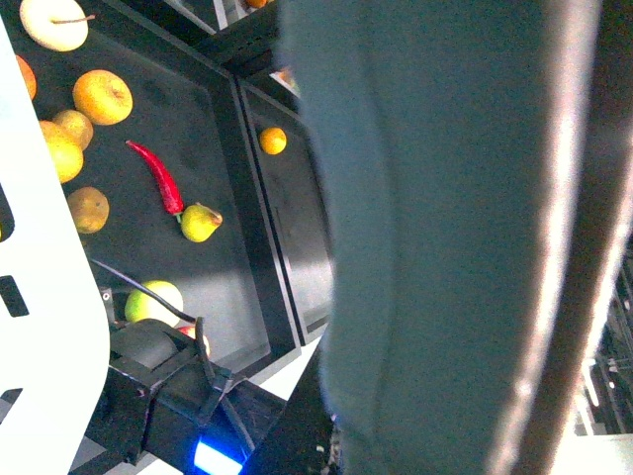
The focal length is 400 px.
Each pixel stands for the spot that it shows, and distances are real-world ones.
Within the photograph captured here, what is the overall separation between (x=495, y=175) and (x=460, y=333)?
32mm

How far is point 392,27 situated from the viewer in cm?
6.7

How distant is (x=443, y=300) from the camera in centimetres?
7.7

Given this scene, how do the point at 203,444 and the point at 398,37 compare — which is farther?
the point at 203,444

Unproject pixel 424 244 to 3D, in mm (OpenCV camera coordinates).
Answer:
(21, 1, 75)

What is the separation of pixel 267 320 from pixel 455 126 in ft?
2.89

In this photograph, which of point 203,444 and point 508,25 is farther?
point 203,444

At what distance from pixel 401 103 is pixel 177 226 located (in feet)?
2.41

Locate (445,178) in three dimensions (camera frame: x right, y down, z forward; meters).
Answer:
(0.023, -0.011, 0.070)

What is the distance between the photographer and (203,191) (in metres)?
0.85

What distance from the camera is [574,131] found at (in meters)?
0.07

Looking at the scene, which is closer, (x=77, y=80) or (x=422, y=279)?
(x=422, y=279)

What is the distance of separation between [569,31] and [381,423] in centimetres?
8.4

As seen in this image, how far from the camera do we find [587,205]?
0.08m

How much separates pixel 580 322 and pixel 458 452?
0.128 ft

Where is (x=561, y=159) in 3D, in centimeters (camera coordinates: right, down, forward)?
(4.2, -1.4, 6.8)

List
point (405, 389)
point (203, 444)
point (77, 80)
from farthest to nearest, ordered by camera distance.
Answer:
point (77, 80) → point (203, 444) → point (405, 389)

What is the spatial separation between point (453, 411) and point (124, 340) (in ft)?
0.80

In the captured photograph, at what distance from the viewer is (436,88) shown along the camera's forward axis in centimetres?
6.6

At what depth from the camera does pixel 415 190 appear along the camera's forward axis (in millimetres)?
72

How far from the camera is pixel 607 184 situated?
0.246 feet

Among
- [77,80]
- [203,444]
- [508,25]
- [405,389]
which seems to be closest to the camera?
[508,25]

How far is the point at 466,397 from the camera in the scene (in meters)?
0.08
